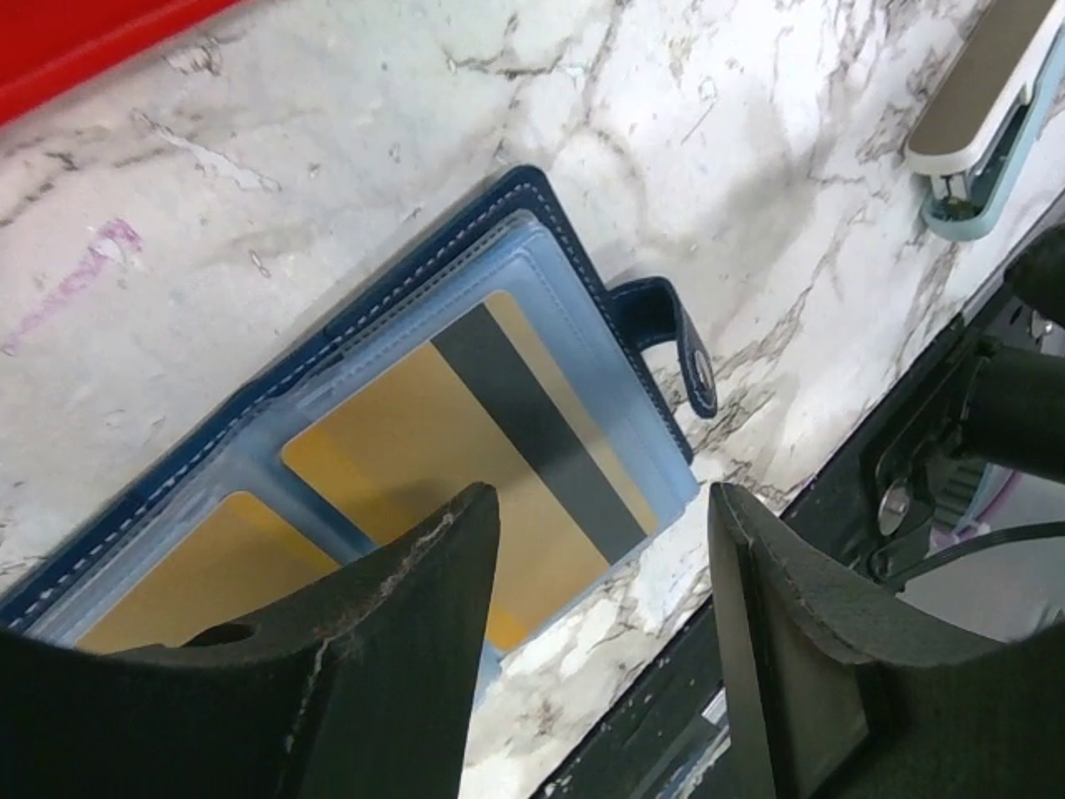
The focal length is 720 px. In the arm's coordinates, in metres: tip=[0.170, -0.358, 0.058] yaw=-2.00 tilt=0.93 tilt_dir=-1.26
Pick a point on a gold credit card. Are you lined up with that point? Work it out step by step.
Gold credit card: at (470, 416)
Where the gripper would land if it went straight down: (533, 467)
Gap right in the picture ≈ -0.015 m
Gap up in the picture ≈ 0.015 m
Picture right, in the arm's axes = (cos(yaw), sin(yaw)) = (cos(-2.00), sin(-2.00)) = (-0.416, -0.909)
Picture up, in the arm's axes = (-sin(yaw), cos(yaw)) = (0.909, -0.416)
Move = gap right × picture right + gap up × picture up = -0.015 × (-0.416, -0.909) + 0.015 × (0.909, -0.416) = (0.020, 0.007) m
Goal = tip + move = (0.170, -0.358) + (0.020, 0.007) = (0.190, -0.351) m
Length of the move = √(0.020² + 0.007²) = 0.021 m
Lined up (within 0.02 m)? 0.021 ≥ 0.02, so no
